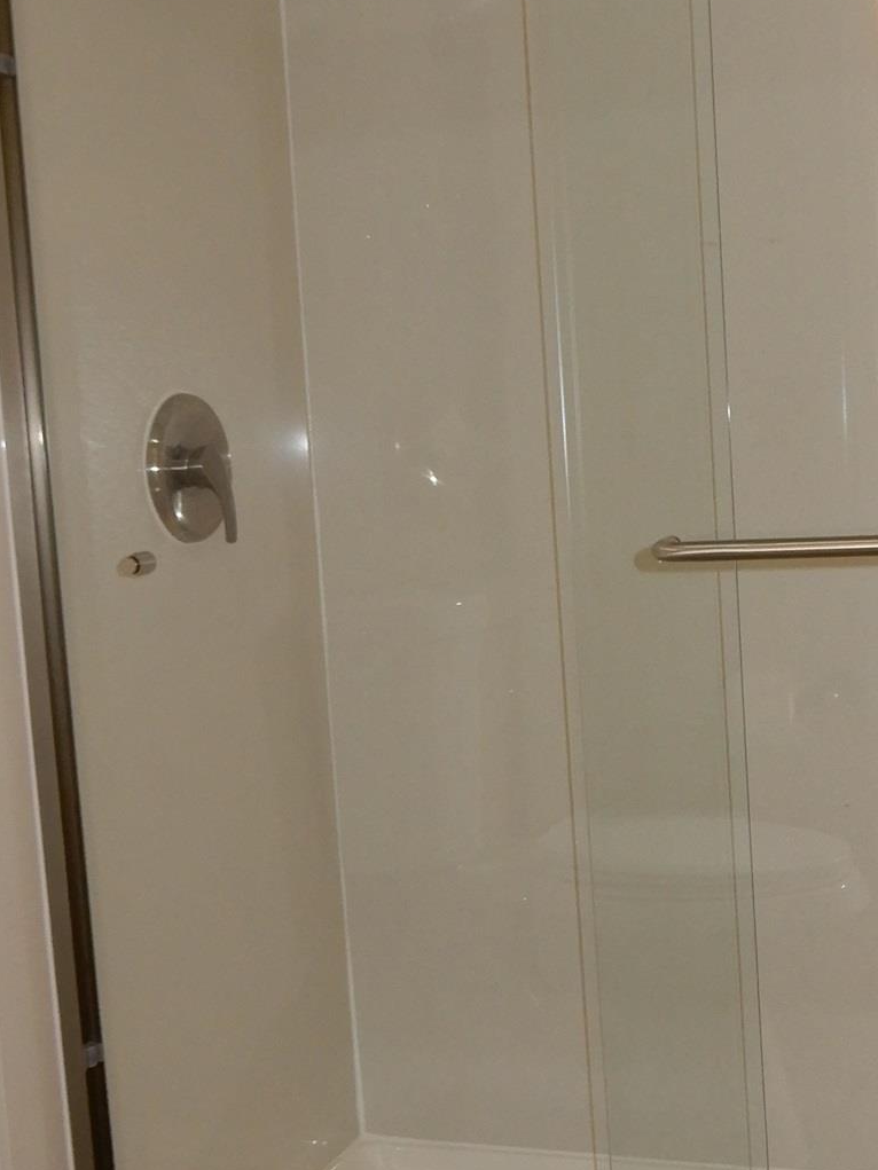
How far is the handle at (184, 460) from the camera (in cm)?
224.6
